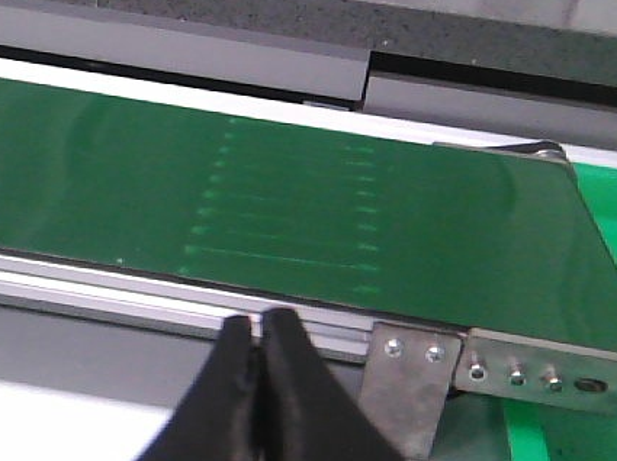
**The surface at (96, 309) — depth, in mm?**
approx. 287 millimeters

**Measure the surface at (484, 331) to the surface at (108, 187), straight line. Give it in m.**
approx. 0.173 meters

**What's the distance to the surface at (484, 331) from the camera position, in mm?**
approx. 281 millimeters

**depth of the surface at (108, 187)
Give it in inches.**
approx. 12.7 inches

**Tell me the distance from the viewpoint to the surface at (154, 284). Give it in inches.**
approx. 11.0 inches

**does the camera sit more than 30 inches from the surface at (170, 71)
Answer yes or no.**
no

